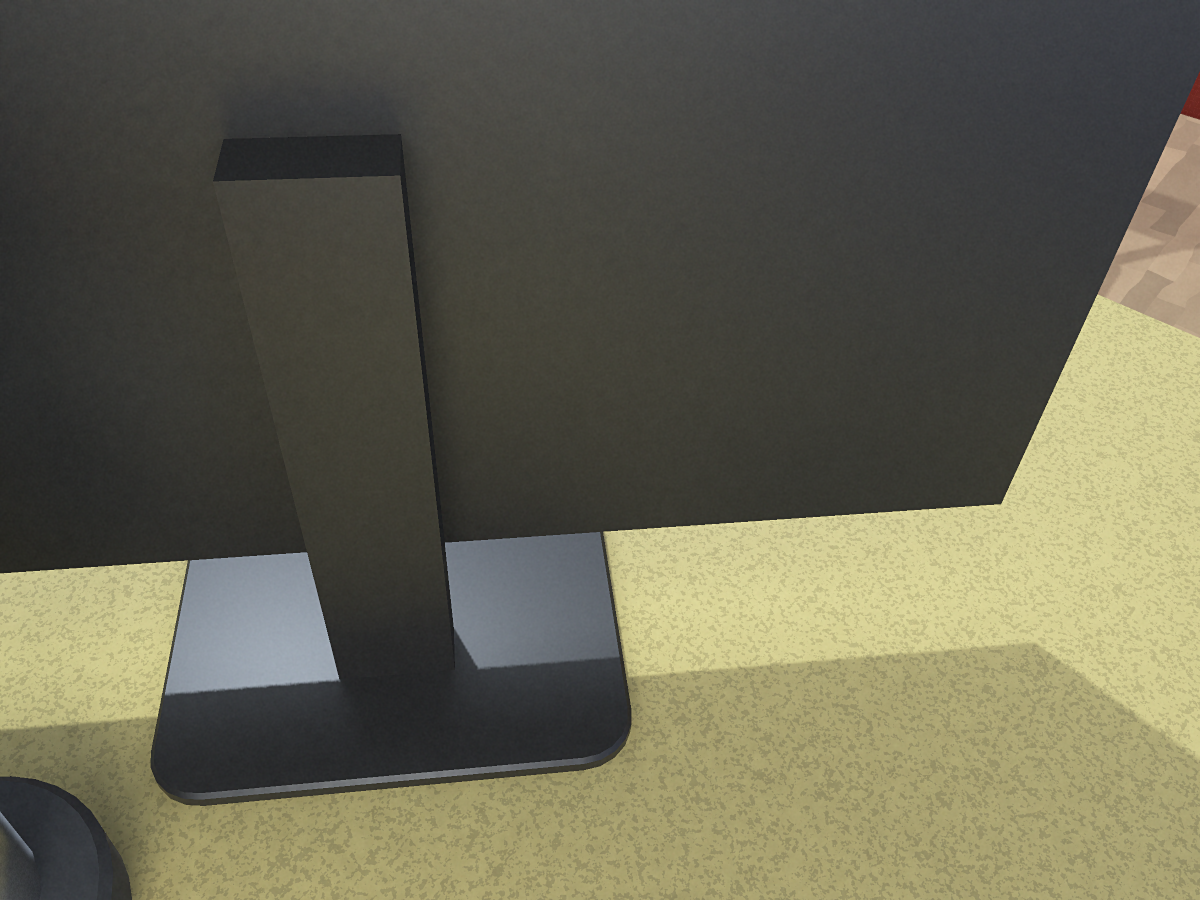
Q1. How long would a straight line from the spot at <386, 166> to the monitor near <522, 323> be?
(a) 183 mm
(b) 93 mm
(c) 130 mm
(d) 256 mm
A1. b

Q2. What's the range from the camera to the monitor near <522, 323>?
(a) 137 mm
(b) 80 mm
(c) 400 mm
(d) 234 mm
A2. c

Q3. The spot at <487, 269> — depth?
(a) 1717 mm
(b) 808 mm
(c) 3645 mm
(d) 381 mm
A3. d

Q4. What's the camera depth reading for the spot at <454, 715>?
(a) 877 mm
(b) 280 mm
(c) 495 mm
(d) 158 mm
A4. c

